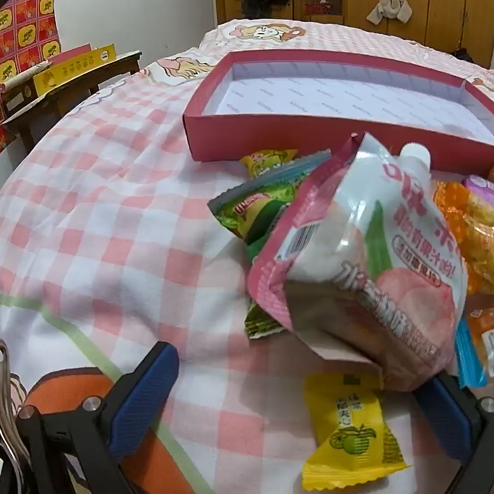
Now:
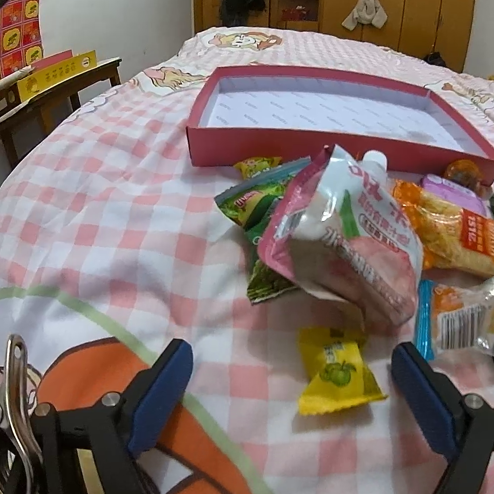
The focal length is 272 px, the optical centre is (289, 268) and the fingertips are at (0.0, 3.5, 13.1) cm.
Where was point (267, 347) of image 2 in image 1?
[266, 396]
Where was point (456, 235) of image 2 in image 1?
out of view
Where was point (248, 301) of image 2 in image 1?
[246, 336]
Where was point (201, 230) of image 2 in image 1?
[196, 241]
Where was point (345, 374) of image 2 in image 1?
[362, 441]
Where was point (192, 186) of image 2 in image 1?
[190, 186]
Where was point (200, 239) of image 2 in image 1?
[194, 254]
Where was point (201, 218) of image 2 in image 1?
[198, 226]
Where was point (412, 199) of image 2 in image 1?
[459, 204]
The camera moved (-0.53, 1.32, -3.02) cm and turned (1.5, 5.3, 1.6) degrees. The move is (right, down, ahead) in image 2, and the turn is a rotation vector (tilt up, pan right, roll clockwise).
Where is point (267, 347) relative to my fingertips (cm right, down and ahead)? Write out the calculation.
Same point in image 1: (266, 396)
Lens distortion: too large to triangulate
Depth by eye ≈ 11.8 cm
Right of the camera ≈ -1.0 cm
Down from the camera ≈ 3.6 cm
Offset = (right, down, depth) − fingertips = (-1.0, 3.6, 11.8) − (0.0, 3.5, 13.1) = (-1.0, 0.1, -1.3) cm
Would closing now pinch that exact spot? yes
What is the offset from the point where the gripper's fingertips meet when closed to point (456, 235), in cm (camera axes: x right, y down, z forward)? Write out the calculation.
Same point in image 1: out of view, so can't triangulate
Depth by eye ≈ 13.2 cm
Right of the camera ≈ 9.4 cm
Down from the camera ≈ -1.9 cm
Offset = (right, down, depth) − fingertips = (9.4, -1.9, 13.2) − (0.0, 3.5, 13.1) = (9.4, -5.4, 0.1) cm
Would closing now pinch that exact spot? no
